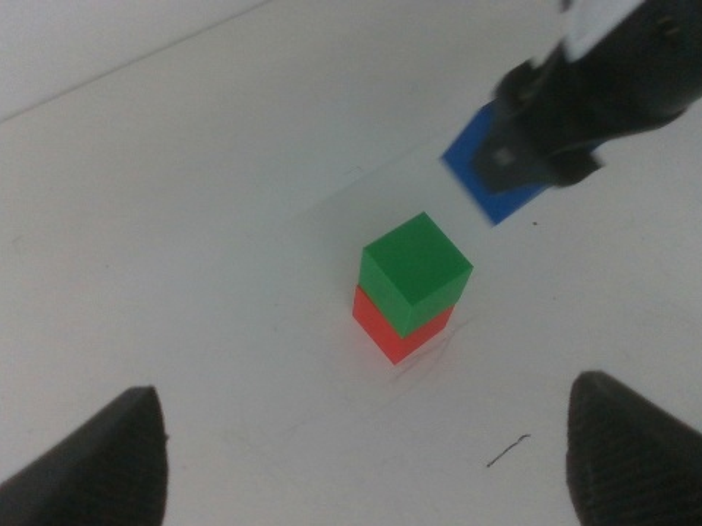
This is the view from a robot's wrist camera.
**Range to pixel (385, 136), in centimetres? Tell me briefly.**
61.9 cm, roughly.

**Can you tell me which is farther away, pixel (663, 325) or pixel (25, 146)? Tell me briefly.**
Probably pixel (25, 146).

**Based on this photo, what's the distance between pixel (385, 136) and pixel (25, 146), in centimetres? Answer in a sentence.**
That's roughly 32.3 cm.

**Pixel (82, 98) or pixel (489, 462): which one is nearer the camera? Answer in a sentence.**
It's pixel (489, 462).

